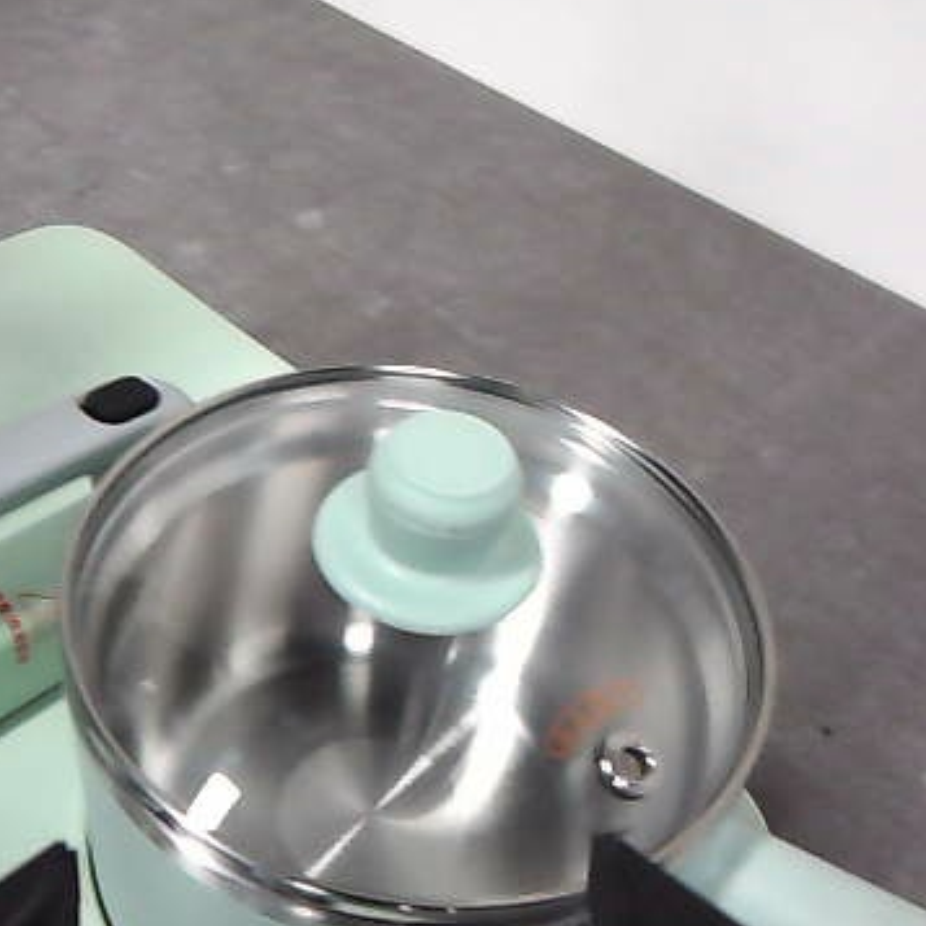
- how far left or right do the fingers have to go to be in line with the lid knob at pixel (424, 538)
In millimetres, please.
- 17 mm right
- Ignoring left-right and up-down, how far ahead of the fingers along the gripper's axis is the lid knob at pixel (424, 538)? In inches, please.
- 4.5 in
